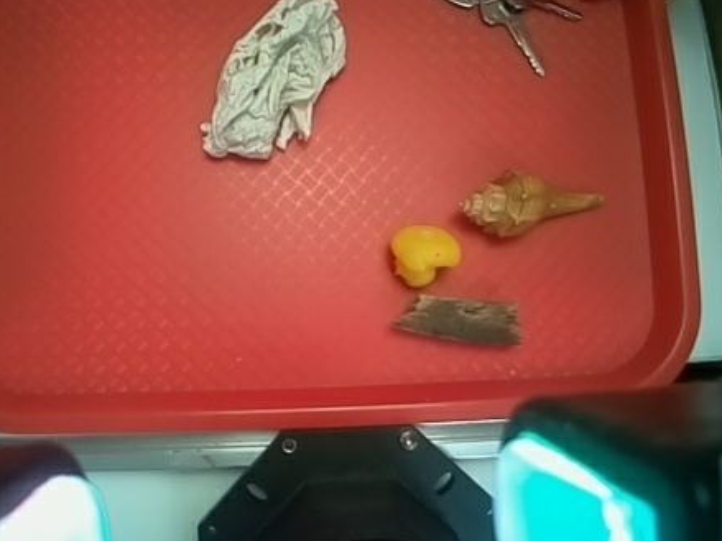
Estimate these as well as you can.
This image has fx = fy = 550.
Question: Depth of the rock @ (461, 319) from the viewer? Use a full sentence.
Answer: Measured from the camera, the rock @ (461, 319) is 0.279 metres away.

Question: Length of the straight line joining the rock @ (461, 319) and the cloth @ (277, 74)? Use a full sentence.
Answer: Measured point to point, the rock @ (461, 319) and the cloth @ (277, 74) are 0.153 metres apart.

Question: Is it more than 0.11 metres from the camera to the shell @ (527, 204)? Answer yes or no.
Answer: yes

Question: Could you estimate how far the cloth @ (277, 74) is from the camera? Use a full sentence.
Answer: The cloth @ (277, 74) is at a depth of 0.266 metres.

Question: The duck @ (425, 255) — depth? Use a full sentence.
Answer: The estimated depth of the duck @ (425, 255) from the camera is 0.268 metres.

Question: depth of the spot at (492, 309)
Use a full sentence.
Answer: The spot at (492, 309) appears at a camera distance of 0.282 metres.

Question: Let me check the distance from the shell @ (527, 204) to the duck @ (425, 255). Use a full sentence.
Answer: The distance separating the shell @ (527, 204) and the duck @ (425, 255) is roughly 0.056 metres.

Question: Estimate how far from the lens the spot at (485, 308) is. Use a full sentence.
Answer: From the viewpoint of this photo, the spot at (485, 308) is 0.282 metres away.

